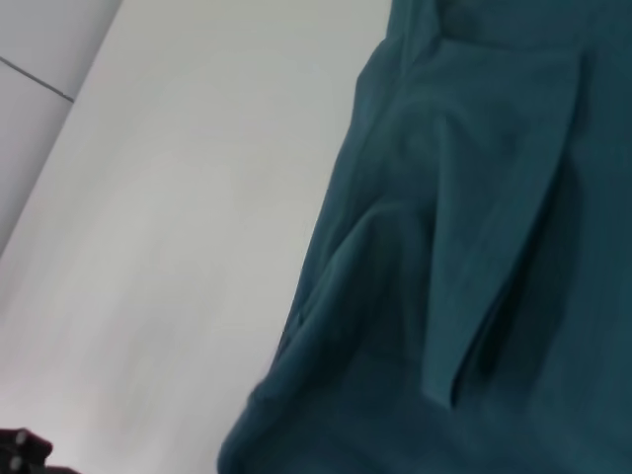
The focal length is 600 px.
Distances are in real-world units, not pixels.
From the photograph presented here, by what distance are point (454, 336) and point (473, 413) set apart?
35 millimetres

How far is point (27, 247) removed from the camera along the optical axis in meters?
0.58

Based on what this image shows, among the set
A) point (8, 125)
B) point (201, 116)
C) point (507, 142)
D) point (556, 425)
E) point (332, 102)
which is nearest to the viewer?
point (556, 425)

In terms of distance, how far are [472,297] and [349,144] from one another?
4.71 inches

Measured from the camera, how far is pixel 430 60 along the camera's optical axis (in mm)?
340

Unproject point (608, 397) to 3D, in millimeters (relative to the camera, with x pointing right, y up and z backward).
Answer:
(115, -64, -242)

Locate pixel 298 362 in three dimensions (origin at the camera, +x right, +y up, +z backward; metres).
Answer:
(-0.012, -0.066, -0.317)

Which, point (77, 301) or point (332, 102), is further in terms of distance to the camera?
point (77, 301)

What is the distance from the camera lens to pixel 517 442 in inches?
10.09

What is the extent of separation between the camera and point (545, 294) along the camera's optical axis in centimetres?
27.0

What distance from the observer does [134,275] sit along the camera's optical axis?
18.40 inches

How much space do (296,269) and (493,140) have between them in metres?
0.14

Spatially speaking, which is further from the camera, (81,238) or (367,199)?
(81,238)

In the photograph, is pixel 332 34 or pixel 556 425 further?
pixel 332 34

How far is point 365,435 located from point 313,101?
226mm

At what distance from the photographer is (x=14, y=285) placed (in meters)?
0.57

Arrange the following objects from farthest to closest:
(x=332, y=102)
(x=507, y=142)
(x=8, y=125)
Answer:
1. (x=8, y=125)
2. (x=332, y=102)
3. (x=507, y=142)

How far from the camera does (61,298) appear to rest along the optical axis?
51.8 cm

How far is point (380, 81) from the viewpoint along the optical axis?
0.35 meters

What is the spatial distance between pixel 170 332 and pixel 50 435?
13.9 cm

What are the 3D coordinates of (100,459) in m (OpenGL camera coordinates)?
(-0.155, -0.154, -0.421)

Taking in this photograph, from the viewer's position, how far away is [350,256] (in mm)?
310

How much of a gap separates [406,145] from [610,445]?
0.577ft
